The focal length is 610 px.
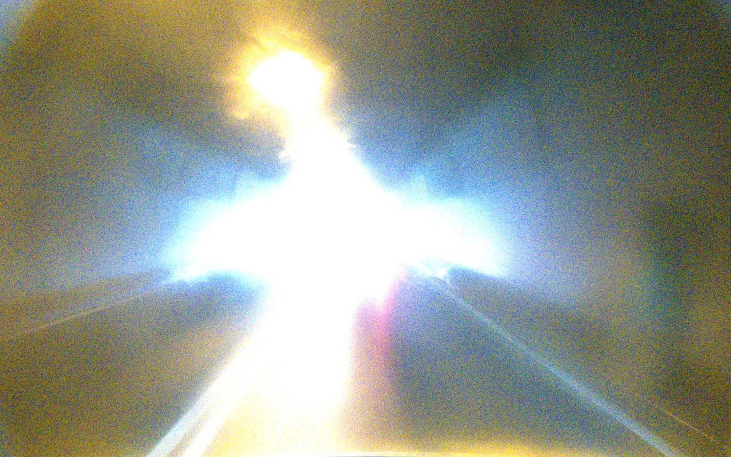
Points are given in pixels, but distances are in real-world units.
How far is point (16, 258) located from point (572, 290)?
1037 centimetres

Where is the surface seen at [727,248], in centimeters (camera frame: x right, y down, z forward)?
(379, 24, 656)

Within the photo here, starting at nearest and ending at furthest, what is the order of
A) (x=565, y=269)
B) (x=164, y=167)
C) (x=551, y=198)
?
1. (x=565, y=269)
2. (x=551, y=198)
3. (x=164, y=167)

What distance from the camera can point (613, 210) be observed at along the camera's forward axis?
945cm

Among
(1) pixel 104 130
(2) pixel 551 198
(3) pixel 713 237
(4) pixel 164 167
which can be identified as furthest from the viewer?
(4) pixel 164 167

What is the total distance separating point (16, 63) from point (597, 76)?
1007 centimetres

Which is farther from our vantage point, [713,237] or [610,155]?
[610,155]

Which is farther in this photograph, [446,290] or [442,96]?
[442,96]

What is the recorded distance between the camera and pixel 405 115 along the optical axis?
2149 centimetres

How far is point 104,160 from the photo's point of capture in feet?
51.6

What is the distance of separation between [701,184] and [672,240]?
1.00m

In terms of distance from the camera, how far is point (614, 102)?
30.5 feet

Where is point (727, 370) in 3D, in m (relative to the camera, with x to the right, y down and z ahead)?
(3.46, 1.35, 5.96)

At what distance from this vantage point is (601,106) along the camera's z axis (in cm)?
967

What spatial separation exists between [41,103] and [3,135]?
113 cm

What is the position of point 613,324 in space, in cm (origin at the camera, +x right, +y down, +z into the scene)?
(345, 135, 875)

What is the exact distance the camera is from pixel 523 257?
14.5m

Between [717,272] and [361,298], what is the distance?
64.2 feet

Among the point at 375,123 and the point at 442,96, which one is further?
the point at 375,123

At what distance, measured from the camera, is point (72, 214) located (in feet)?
45.0

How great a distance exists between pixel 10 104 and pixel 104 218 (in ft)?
16.6

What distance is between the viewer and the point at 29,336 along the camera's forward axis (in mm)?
8869

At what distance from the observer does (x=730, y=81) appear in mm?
6406
